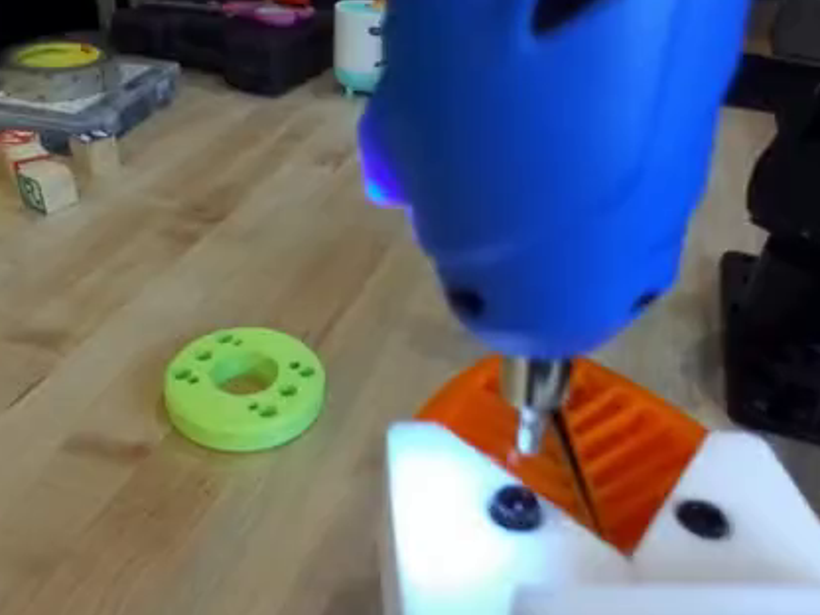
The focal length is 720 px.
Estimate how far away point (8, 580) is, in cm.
31.3
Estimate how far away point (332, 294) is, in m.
0.501
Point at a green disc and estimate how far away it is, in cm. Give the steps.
Pixel: (243, 379)
Endpoints: (164, 389), (324, 389)
Apparent span = 324 - 164 = 160 px
Real span ≈ 8.6 cm
Distance = focal length * real span / apparent span = 720 * 8.6 / 160 = 38.7 cm
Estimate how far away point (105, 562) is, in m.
0.322
